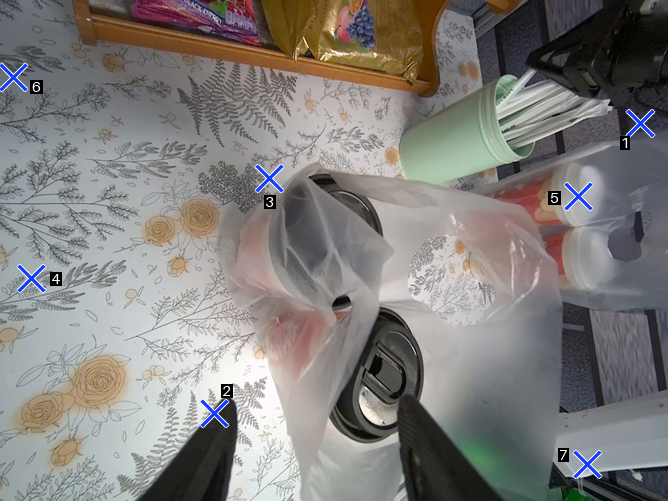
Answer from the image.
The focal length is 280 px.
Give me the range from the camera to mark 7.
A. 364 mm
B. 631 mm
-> A.
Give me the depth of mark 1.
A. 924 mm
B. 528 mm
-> B.
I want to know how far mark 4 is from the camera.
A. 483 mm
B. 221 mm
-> B.
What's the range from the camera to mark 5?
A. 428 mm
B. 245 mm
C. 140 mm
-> A.
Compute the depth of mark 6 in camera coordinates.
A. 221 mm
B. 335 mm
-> A.
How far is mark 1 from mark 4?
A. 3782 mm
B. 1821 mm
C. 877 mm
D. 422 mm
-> C.
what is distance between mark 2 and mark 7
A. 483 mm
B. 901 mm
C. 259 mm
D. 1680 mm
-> A.
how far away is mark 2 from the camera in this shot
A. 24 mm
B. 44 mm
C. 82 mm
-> C.
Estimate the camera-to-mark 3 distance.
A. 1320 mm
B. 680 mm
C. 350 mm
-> C.
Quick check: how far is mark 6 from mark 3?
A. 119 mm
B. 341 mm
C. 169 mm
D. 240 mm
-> D.
